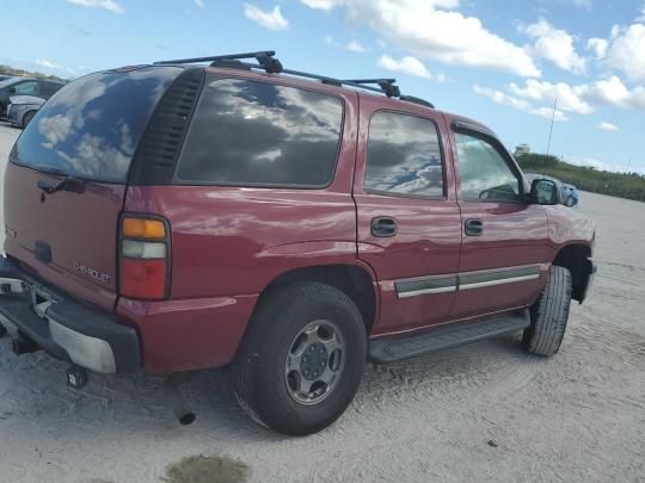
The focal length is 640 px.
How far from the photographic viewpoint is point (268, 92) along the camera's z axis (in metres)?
3.28

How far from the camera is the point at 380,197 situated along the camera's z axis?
366 cm

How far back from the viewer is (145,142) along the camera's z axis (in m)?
2.88

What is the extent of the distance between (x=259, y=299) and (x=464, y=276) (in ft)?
5.27

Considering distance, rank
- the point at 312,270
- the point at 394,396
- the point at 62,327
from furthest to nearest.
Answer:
the point at 394,396 > the point at 312,270 > the point at 62,327

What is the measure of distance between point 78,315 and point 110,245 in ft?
1.22

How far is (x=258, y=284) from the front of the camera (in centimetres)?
308

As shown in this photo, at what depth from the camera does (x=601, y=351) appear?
567 cm

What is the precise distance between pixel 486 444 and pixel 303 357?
120 centimetres

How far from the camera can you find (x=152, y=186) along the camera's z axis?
2.79 metres

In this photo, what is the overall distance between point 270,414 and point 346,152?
1.47 meters

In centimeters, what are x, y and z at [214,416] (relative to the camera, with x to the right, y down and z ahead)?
(-60, 98, 354)

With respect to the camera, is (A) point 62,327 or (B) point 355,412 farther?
(B) point 355,412

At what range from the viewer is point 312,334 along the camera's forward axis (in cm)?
340

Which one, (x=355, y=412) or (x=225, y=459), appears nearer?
(x=225, y=459)

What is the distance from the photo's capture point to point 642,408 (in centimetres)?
449

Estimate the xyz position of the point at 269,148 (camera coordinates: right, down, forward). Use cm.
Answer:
(-27, -47, 322)

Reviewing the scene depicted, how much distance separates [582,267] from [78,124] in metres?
4.31

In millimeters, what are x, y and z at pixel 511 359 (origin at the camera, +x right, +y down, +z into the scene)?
(1543, 965, 5232)

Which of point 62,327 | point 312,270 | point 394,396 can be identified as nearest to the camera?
point 62,327

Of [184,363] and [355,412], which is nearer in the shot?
[184,363]

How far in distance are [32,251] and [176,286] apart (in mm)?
1131

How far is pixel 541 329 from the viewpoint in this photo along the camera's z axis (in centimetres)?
516
